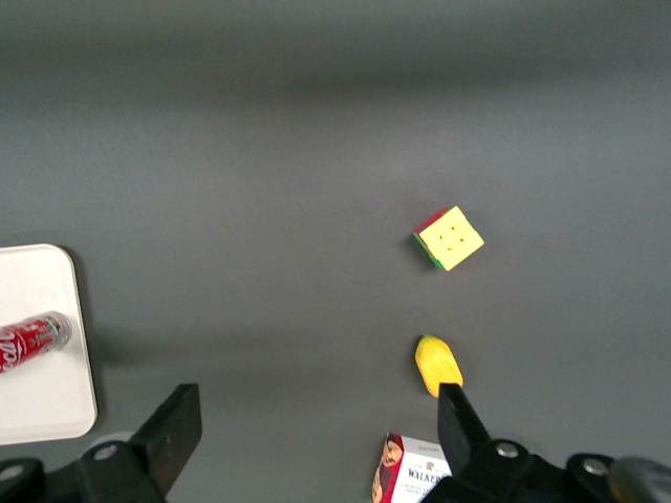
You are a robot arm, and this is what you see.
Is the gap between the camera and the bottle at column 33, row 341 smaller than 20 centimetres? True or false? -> False
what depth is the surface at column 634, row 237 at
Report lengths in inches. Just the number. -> 20.9
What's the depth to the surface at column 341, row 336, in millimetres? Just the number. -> 544
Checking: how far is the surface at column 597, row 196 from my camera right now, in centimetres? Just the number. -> 52.7
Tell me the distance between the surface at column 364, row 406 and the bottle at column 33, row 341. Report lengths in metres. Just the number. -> 0.421
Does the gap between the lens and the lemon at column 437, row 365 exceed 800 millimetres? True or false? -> False
